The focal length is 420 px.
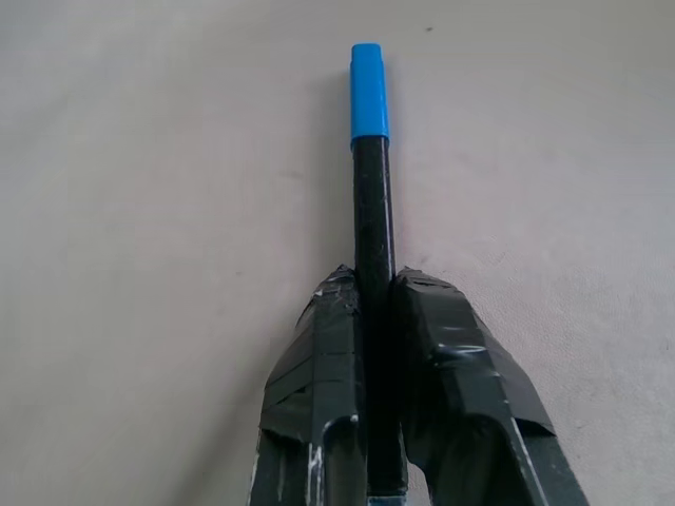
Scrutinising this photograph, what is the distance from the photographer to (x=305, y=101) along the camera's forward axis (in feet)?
0.404

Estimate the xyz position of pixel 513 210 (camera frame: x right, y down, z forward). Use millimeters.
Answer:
(47, -11, 108)

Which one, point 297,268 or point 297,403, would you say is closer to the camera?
point 297,403

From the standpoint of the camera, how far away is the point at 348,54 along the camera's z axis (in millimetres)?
128

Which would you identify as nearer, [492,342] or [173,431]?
[492,342]

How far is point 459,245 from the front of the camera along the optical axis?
10.5 cm

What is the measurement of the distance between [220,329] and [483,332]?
6.3 cm

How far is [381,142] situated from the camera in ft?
0.357

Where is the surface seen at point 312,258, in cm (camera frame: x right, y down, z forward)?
(-0.5, 0.2, 10.7)

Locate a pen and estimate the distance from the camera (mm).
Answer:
(369,158), 107 mm

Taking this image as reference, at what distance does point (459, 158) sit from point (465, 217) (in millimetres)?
18

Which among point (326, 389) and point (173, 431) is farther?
point (173, 431)

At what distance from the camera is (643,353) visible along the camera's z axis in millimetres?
94

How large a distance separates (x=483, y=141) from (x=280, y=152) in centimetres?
5.7

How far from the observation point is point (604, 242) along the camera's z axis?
0.342 feet

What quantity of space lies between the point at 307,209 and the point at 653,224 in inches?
3.50

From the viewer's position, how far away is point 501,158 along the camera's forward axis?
0.114 meters

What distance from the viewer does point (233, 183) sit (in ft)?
0.383
